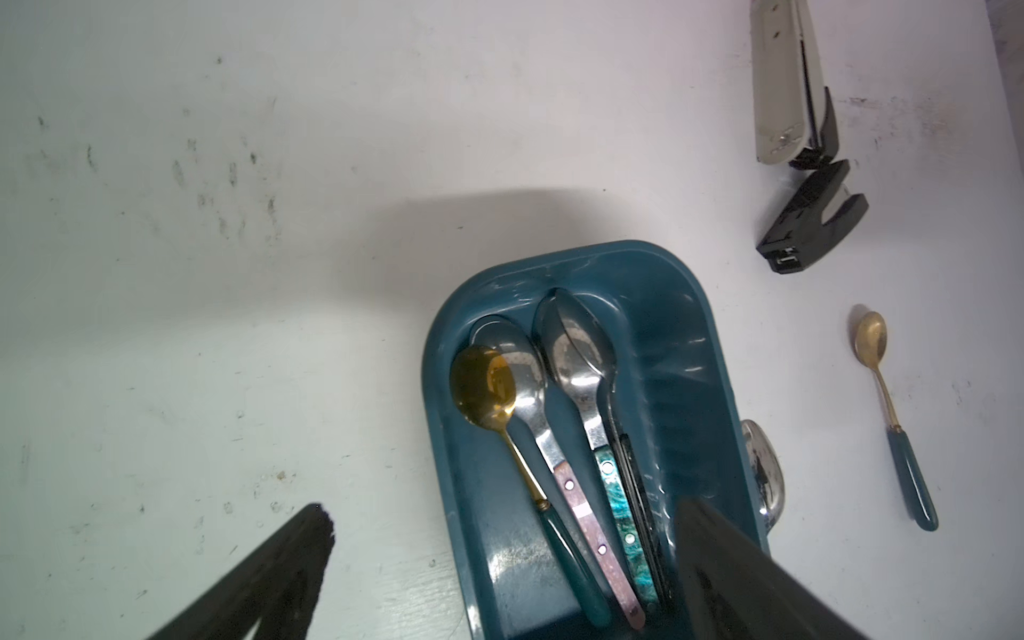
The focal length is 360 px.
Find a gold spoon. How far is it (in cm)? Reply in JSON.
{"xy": [872, 336], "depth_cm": 32.3}
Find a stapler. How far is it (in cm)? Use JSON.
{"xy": [794, 114], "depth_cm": 29.5}
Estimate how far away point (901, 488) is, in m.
0.331
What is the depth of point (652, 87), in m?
0.294
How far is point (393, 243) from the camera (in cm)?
22.5
